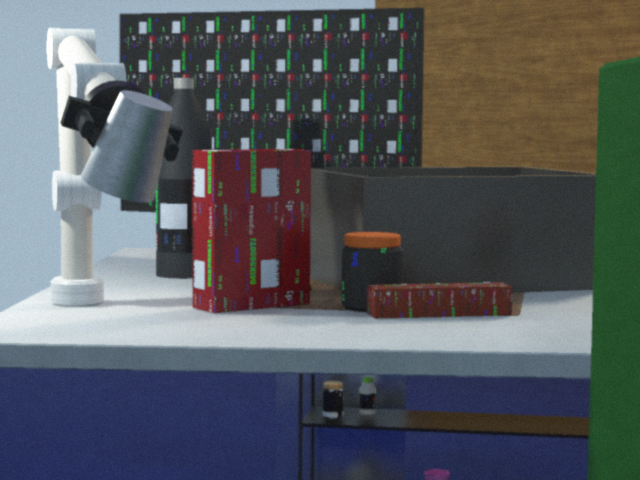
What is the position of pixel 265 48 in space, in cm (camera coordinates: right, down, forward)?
(-9.4, -32.9, 237.8)

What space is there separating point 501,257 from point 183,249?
1.630ft

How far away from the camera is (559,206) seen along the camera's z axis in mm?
2026

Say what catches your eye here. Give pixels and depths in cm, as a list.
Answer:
- box [250,229]: 181.3 cm

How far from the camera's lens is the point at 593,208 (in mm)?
2045

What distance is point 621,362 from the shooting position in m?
0.88

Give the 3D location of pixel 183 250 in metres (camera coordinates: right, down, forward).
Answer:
(-0.212, 0.016, 2.148)

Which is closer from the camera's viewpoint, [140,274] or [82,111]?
[82,111]

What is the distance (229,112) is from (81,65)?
79.2 centimetres

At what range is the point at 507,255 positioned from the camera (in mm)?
2007

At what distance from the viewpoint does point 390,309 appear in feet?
5.77

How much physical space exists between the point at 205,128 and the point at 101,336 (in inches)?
24.17

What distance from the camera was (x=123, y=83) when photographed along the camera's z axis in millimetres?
1510

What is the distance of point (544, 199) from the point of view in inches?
79.43

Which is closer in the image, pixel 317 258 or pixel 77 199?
pixel 77 199

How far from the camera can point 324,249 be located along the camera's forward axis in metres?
2.10

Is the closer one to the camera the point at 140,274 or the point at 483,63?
the point at 140,274

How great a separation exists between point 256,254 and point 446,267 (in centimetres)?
30.8
